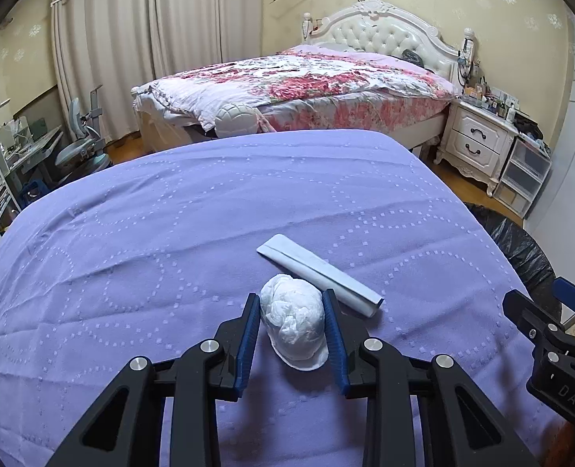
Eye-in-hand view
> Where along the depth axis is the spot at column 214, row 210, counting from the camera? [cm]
21.0 cm
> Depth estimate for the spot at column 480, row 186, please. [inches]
54.2 in
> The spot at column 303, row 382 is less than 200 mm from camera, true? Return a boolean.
True
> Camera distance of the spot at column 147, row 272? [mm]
161 mm
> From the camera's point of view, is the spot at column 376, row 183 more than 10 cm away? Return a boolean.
True
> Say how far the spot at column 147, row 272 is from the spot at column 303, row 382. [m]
0.135 m
